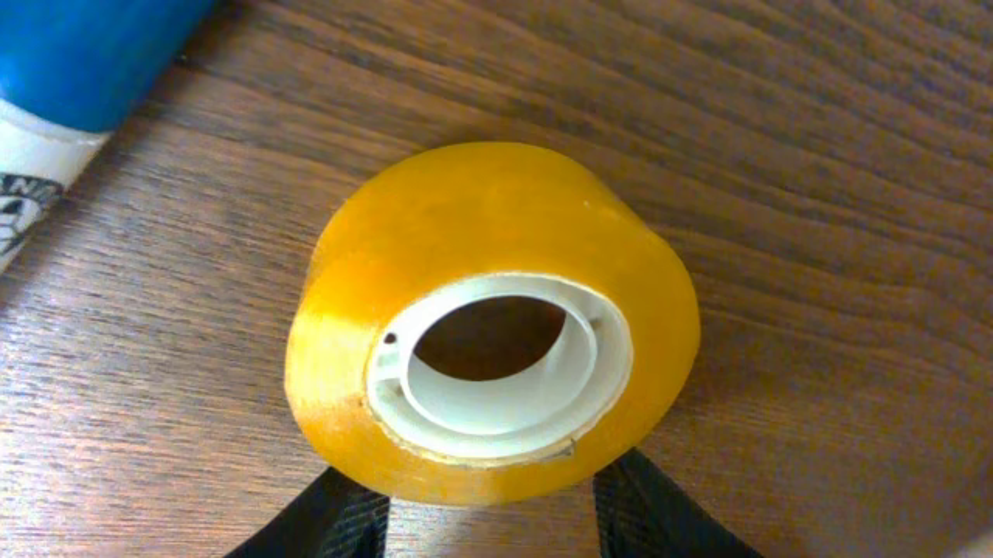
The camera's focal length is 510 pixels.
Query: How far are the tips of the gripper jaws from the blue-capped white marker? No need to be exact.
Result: The blue-capped white marker is 8 cm away.
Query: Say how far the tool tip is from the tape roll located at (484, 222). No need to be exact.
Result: About 6 cm.
